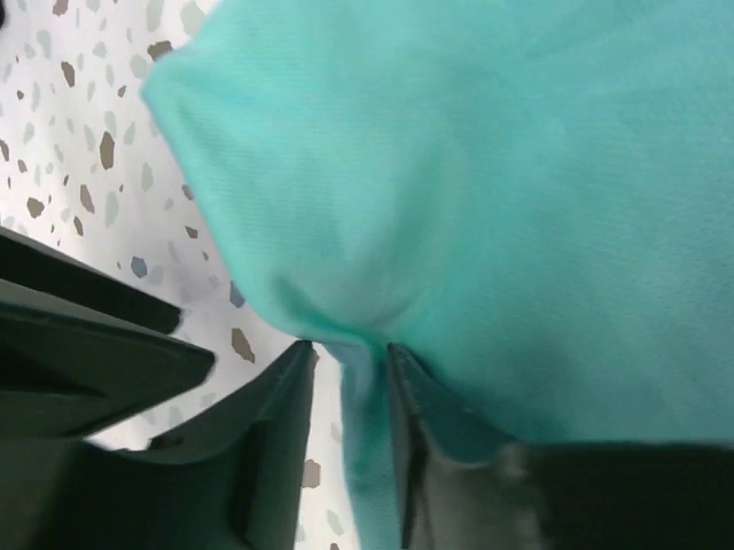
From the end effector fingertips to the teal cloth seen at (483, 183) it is 0.07 m.
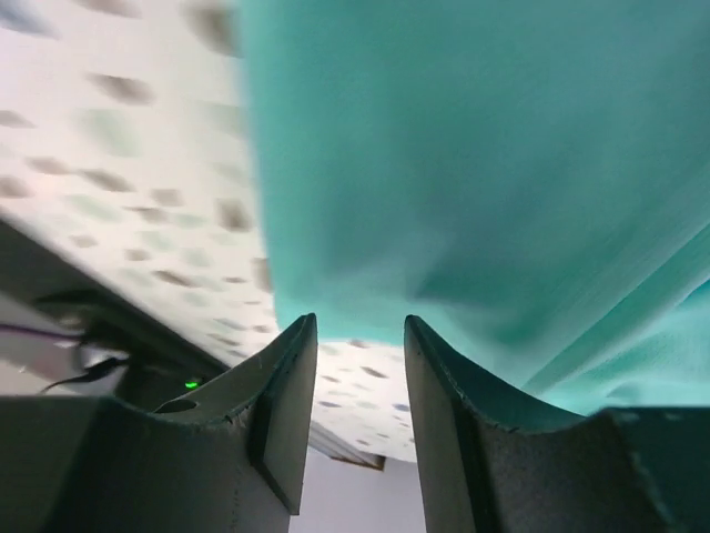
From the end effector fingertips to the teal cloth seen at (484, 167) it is 0.07 m.
